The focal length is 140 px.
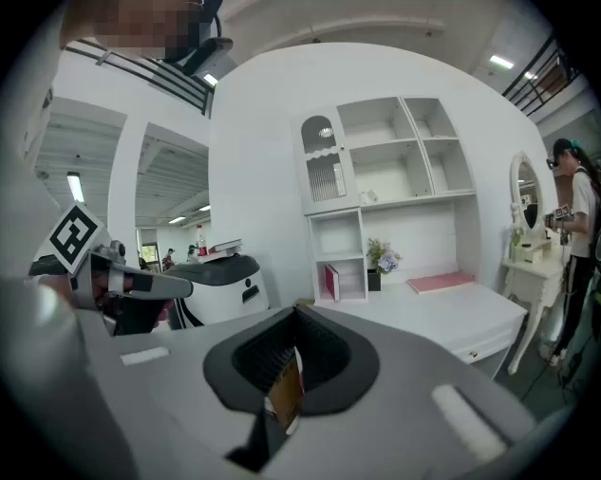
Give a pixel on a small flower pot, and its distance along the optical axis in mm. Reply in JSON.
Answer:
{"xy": [380, 256], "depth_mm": 808}

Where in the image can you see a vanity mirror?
(523, 217)

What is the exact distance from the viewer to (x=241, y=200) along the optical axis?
4.201 feet

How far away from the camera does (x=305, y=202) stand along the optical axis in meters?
0.795

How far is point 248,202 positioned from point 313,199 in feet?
2.417

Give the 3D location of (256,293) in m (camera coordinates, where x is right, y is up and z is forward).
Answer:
(-0.288, -0.356, 0.895)

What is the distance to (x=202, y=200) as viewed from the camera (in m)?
3.172

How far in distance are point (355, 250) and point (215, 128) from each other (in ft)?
7.046

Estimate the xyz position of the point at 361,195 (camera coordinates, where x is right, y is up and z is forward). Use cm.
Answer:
(36.7, 26.6, 80.8)

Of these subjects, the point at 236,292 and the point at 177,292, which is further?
the point at 236,292

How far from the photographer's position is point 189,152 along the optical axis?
4.554 ft

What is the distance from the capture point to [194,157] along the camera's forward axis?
1698mm

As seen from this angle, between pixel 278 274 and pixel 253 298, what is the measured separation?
1.229 feet

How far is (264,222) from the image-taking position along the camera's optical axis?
1199mm

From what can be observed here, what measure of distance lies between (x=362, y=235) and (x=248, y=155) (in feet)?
4.082

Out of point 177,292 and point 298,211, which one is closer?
point 177,292

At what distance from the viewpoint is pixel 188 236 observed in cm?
518.4

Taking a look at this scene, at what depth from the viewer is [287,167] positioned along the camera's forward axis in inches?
42.34

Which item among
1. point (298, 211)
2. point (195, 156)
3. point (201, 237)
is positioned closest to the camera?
point (201, 237)

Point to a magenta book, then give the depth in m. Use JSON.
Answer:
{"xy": [331, 282], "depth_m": 0.792}
